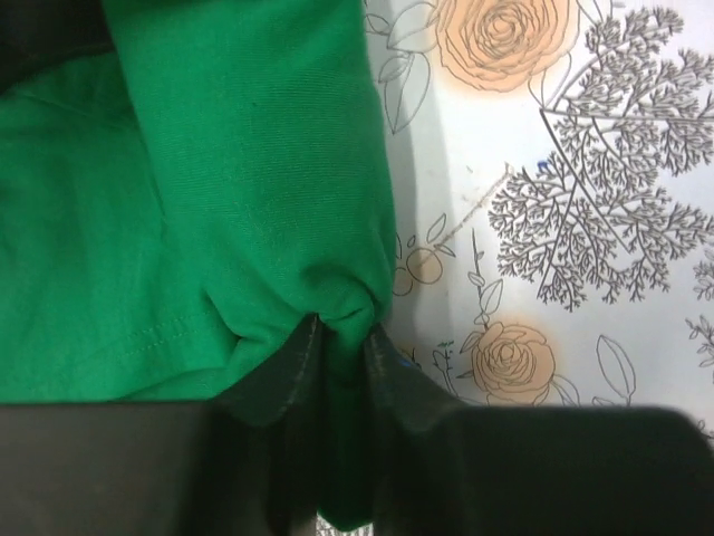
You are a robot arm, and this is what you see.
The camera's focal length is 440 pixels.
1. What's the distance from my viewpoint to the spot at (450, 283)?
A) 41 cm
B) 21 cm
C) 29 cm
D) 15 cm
D)
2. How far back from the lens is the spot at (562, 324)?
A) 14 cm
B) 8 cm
A)
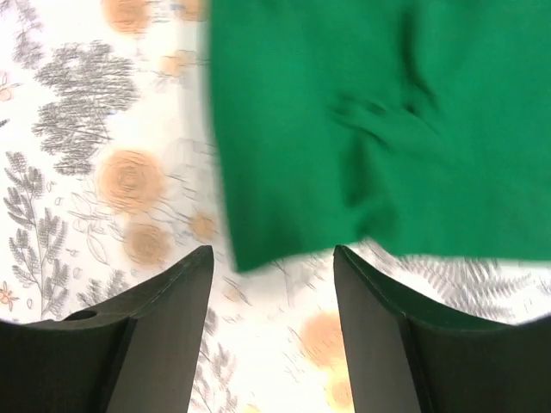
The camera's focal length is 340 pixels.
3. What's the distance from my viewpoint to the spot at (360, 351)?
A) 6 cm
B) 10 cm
B)
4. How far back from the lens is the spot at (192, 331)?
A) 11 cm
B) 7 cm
A)
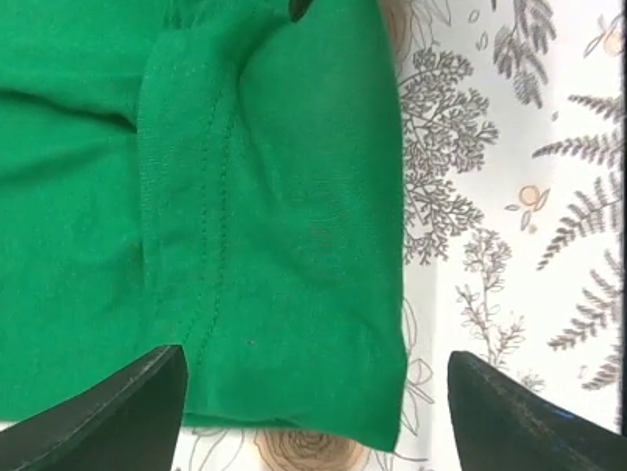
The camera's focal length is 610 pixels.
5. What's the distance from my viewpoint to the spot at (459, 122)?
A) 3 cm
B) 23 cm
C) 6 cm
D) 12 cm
B)
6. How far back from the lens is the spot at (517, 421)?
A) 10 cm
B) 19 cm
A)
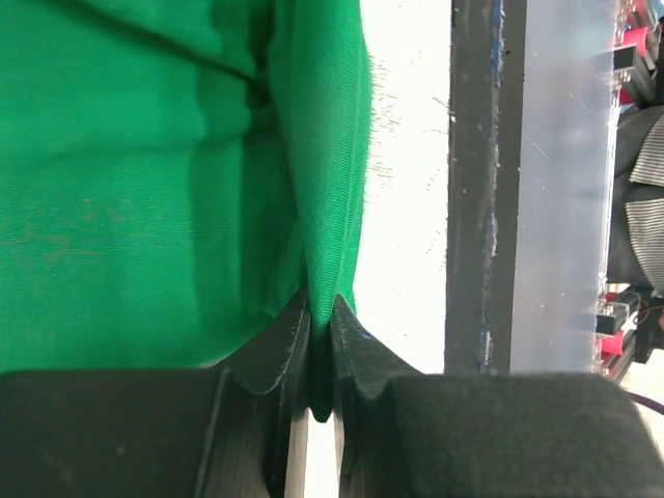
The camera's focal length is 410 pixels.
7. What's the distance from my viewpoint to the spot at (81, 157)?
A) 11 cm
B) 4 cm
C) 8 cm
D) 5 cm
A)
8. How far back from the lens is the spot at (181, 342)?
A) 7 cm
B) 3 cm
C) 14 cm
C)
